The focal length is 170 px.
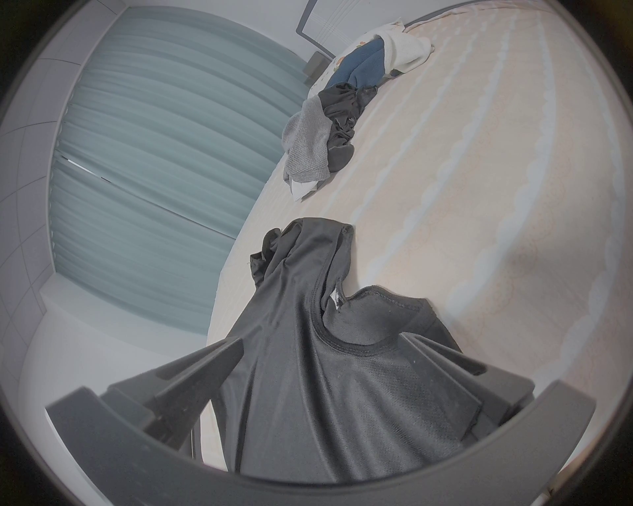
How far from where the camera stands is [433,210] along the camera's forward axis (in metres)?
0.13

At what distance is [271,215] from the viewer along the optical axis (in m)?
0.57

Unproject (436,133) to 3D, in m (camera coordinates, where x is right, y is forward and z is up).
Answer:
(0.137, 0.144, 0.136)

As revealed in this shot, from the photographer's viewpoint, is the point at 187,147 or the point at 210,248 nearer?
the point at 187,147

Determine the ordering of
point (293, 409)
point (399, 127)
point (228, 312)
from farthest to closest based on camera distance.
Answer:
1. point (228, 312)
2. point (399, 127)
3. point (293, 409)

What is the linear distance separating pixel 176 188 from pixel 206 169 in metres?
0.32

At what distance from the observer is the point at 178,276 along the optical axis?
60.46 inches

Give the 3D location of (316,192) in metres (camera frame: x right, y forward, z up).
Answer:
(0.000, 0.337, 0.124)

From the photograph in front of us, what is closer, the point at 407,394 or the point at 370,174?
the point at 407,394

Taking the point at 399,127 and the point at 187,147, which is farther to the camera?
the point at 187,147

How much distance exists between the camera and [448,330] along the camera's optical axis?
0.291 feet

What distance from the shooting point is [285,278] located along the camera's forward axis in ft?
0.93

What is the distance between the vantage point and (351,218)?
8.56 inches

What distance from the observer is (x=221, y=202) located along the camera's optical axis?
135.0 cm

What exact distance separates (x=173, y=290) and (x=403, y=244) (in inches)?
89.81

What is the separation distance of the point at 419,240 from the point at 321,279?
0.12 metres

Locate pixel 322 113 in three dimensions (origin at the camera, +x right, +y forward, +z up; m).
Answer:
(0.013, 0.286, 0.284)

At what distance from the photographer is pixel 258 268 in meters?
0.34

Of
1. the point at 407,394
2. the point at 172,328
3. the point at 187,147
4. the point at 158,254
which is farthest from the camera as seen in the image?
the point at 172,328

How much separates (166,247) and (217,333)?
1293 millimetres

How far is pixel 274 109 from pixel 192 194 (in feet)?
3.23

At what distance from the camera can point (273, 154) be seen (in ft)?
4.25

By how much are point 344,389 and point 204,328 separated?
263.7cm
